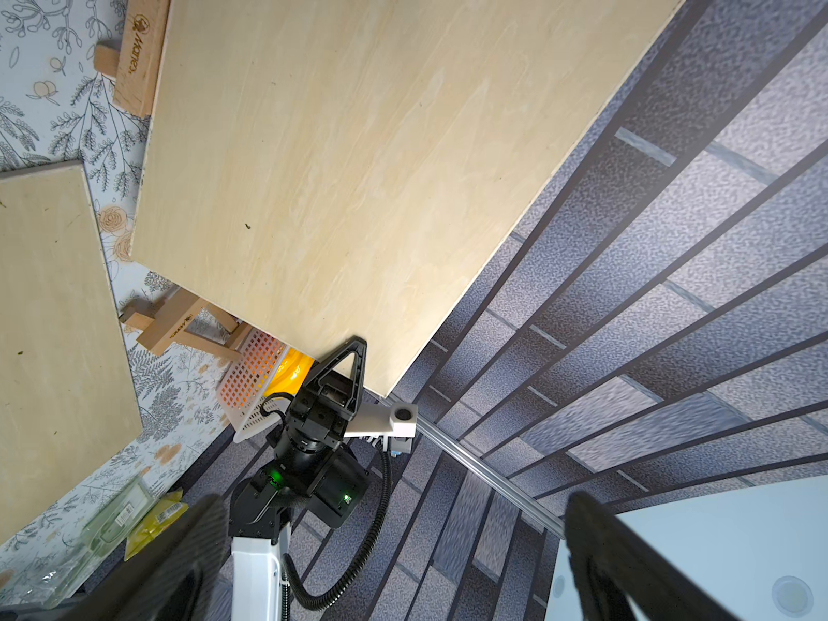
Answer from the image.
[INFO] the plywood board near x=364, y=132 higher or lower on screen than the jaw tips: Higher.
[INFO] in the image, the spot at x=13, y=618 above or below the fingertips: Below.
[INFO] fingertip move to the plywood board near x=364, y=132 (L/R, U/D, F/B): 2 centimetres left, 8 centimetres up and 23 centimetres forward.
